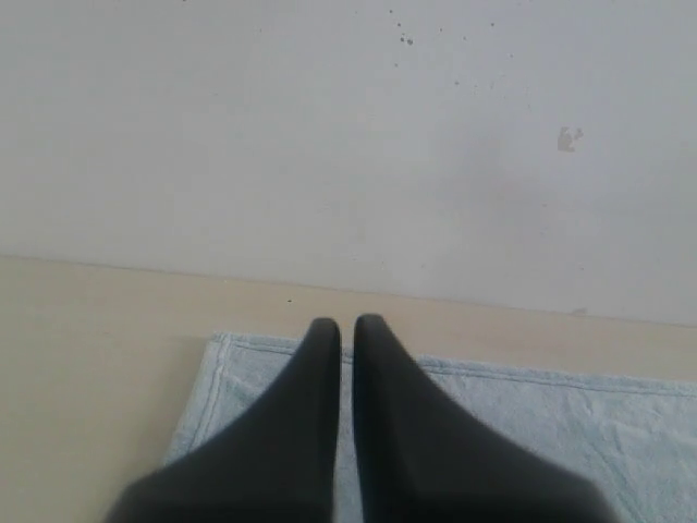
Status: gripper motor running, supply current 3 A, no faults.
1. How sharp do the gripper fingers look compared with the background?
They are blurry and out of focus.
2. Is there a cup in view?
No, there isn't.
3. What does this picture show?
Two dark gripper fingers point toward a pale blue cloth lying on a light tan surface, with a marked whitish wall behind it.
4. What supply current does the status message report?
The reported supply current is 3 A.
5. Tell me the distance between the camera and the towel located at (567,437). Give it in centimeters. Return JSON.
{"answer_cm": 47.9}
